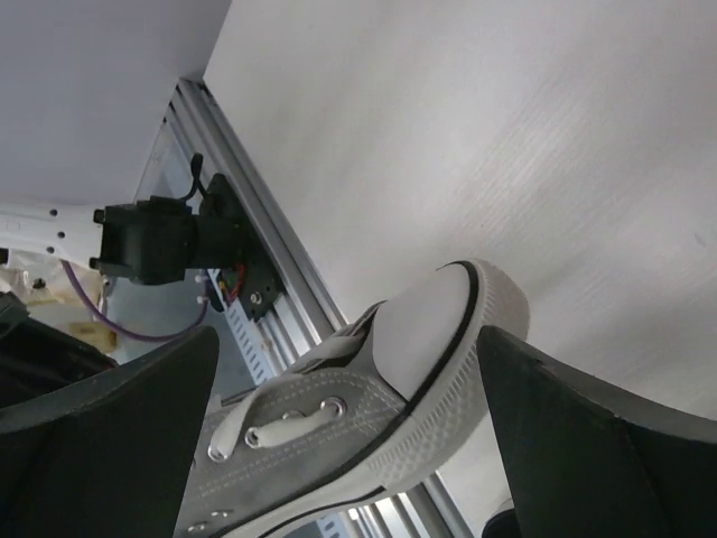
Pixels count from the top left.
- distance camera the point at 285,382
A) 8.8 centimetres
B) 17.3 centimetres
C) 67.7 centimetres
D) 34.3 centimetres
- B
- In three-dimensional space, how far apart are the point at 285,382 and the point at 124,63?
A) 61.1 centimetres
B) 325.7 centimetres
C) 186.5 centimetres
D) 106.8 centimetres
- A
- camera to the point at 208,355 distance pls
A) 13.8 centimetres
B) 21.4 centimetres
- A
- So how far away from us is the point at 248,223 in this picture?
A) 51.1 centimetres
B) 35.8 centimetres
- A
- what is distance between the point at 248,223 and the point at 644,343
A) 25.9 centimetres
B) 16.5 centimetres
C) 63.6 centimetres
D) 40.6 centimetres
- D
